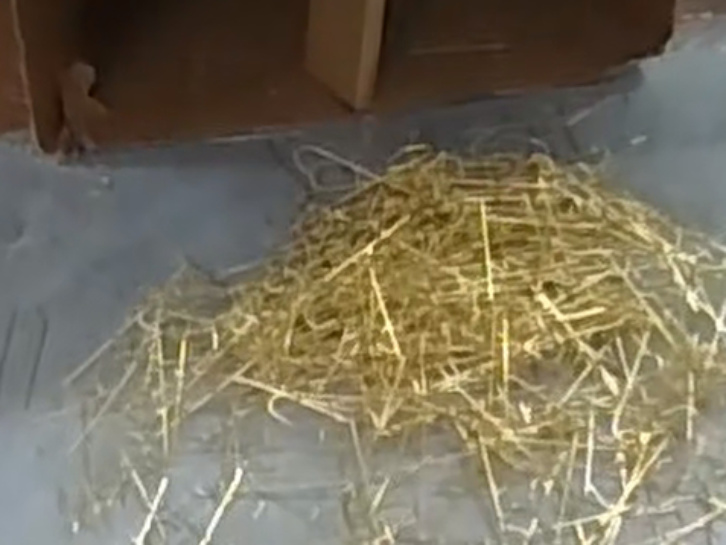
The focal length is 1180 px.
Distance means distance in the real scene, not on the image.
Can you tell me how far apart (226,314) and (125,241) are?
108 mm

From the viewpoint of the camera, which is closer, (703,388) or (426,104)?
(703,388)

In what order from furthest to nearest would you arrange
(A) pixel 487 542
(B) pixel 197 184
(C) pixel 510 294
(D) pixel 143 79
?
(D) pixel 143 79, (B) pixel 197 184, (C) pixel 510 294, (A) pixel 487 542

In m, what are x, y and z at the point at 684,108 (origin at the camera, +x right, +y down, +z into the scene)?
(0.177, -0.091, 0.659)

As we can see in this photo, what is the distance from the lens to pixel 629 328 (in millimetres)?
498

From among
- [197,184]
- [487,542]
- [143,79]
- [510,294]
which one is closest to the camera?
[487,542]

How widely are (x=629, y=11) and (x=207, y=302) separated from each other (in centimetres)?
30.2

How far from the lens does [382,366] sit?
48.1cm

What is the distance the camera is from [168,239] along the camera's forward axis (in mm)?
595

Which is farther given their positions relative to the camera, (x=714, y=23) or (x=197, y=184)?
(x=714, y=23)

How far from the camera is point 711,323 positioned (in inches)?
19.59

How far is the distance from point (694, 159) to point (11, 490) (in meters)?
0.379

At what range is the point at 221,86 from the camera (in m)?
0.698

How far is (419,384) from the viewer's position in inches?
18.81

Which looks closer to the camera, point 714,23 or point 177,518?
point 177,518

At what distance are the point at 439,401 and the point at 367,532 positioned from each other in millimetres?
60

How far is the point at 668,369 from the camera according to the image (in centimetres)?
48.7

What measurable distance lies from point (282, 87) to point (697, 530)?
36.7cm

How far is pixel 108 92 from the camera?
0.695m

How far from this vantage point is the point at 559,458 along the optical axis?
467mm

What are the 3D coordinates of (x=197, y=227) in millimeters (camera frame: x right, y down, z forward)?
(-85, -23, 602)

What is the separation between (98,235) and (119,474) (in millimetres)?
162

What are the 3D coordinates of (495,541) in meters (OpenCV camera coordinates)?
(0.049, 0.099, 0.445)
